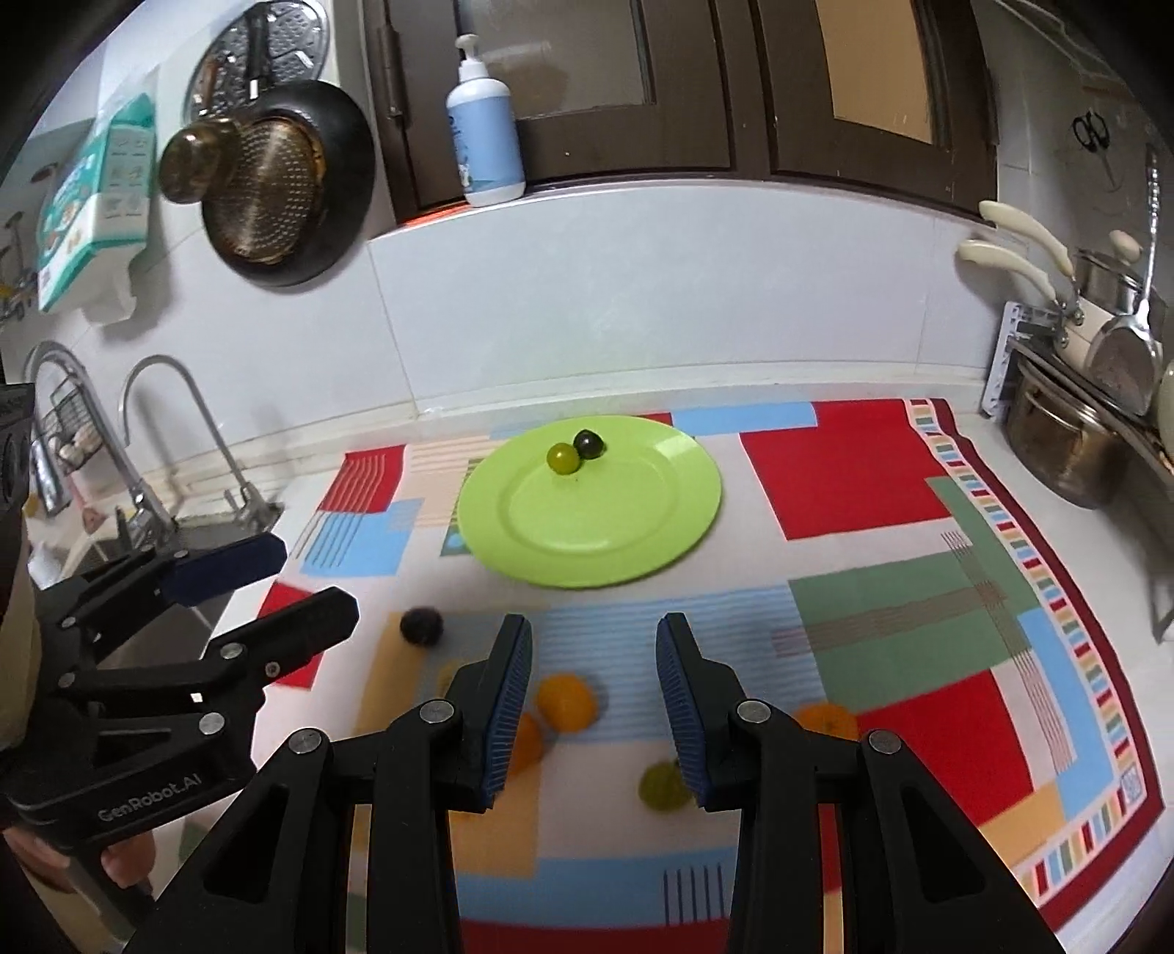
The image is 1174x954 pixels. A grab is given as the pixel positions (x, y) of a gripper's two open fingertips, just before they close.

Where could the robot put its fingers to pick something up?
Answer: [[425, 675], [429, 598]]

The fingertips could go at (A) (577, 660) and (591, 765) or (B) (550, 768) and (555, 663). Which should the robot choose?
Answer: A

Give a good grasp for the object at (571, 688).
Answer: [[576, 661], [577, 767]]

